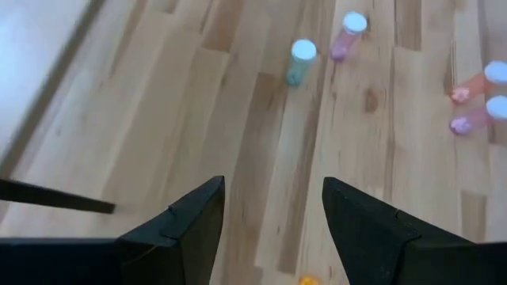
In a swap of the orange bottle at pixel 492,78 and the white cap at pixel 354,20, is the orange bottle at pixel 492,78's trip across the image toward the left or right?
left
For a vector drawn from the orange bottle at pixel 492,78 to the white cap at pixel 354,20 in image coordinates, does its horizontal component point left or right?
left
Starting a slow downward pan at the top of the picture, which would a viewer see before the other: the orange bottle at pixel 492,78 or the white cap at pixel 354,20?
the white cap
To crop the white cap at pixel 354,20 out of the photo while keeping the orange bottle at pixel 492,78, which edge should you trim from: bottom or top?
top
